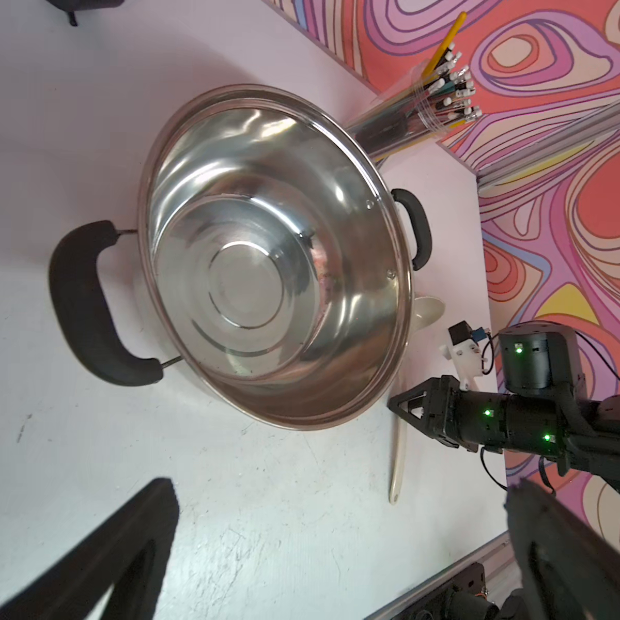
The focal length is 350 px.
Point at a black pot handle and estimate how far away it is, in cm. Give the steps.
Position in the image: (102, 354)
Endpoints: (75, 229), (123, 385)
Size in the image = sqrt((123 - 75)^2 + (385 - 229)^2) = 163 px
Real size ≈ 7.6 cm
Depth = focal length * real size / size in the image = 350 * 7.6 / 163 = 16.3 cm
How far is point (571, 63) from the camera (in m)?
0.611
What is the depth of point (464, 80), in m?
0.407
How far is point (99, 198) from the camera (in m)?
0.289
